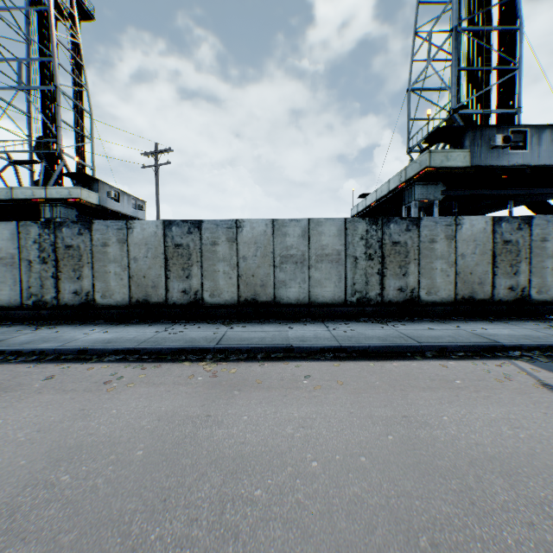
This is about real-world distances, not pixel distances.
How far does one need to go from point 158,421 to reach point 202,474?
1.28m

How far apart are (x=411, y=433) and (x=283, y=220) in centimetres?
714

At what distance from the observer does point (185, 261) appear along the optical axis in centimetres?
935

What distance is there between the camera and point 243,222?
9.28 m

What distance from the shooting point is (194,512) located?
7.63 ft

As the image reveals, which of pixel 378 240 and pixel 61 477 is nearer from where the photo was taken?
pixel 61 477

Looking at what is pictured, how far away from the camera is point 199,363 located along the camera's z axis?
19.4ft

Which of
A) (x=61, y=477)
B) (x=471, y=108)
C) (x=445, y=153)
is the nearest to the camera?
(x=61, y=477)

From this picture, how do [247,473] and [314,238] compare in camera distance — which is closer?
[247,473]

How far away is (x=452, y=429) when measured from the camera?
345cm

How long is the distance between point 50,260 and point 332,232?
958 cm

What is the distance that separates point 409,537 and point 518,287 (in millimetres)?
10266

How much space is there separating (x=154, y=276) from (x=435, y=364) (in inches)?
334

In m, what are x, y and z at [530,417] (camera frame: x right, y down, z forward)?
(3.39, 1.89, 3.70)

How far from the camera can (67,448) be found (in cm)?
318

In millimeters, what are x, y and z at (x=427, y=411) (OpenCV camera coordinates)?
(2114, 1896, 3877)

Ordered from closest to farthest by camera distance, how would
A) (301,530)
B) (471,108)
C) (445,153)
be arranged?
1. (301,530)
2. (445,153)
3. (471,108)

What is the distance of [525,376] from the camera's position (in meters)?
5.05

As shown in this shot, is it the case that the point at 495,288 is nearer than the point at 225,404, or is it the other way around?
the point at 225,404

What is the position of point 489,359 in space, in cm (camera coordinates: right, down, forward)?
(456, 179, 593)

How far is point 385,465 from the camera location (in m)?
2.85

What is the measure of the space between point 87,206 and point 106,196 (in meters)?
2.12

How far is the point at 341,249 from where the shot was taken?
30.5 feet
